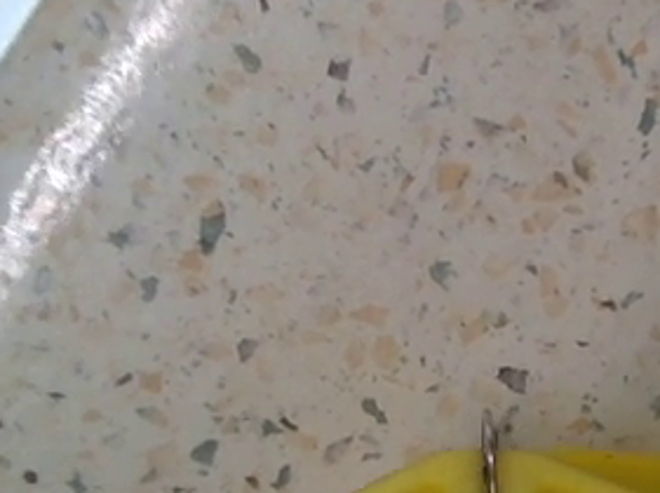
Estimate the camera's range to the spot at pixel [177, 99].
Maybe 10.6 cm.

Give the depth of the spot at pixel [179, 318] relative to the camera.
10.7 cm.

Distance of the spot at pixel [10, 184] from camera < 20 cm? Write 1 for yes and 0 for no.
1

